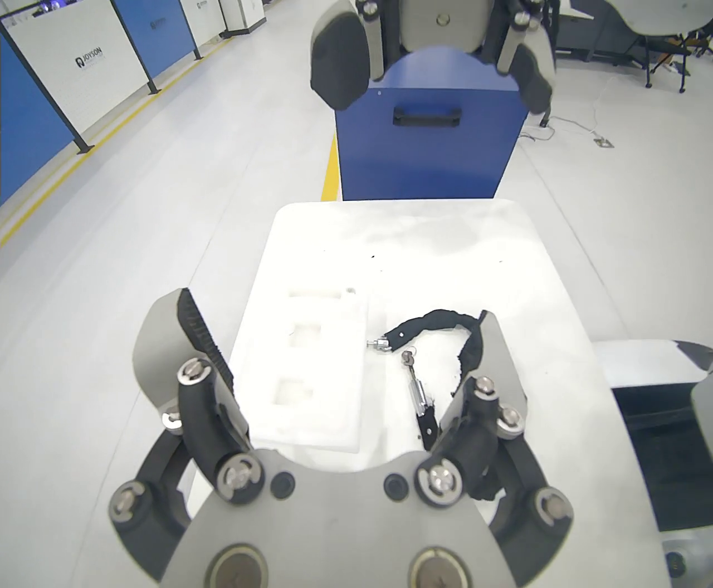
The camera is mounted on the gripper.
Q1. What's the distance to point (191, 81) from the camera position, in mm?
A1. Estimated at 3414 mm.

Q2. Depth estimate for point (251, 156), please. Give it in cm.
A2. 207 cm from the camera.

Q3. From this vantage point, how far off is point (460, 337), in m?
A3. That's 0.44 m.

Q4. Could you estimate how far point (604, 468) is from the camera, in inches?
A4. Somewhere near 12 in.

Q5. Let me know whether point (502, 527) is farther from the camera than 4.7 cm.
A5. yes

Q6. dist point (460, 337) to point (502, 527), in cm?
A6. That's roughly 41 cm.

